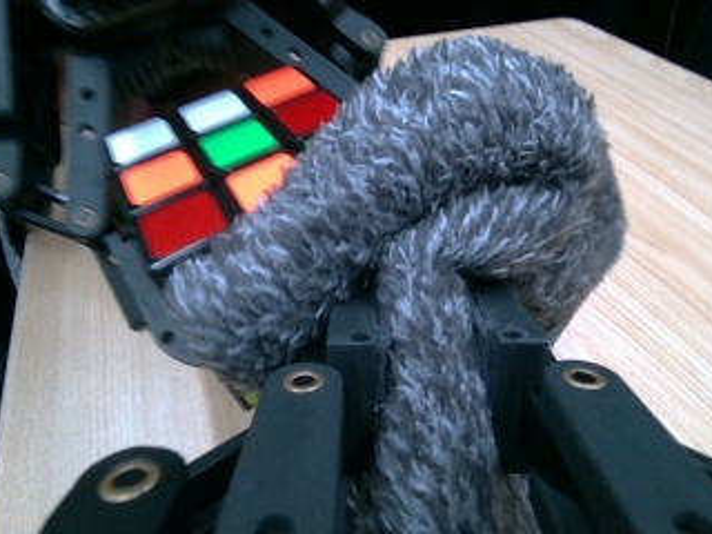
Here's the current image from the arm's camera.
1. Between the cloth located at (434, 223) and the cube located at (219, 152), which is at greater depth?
the cube
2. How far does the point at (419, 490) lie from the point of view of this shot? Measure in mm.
70 millimetres
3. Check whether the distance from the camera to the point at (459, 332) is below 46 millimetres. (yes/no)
no
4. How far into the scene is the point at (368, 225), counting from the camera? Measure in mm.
83 millimetres
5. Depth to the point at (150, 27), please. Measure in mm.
134 millimetres
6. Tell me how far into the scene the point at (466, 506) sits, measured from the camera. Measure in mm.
70 millimetres
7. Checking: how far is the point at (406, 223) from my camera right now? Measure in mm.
85 millimetres
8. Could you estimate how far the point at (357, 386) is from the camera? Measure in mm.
75 millimetres
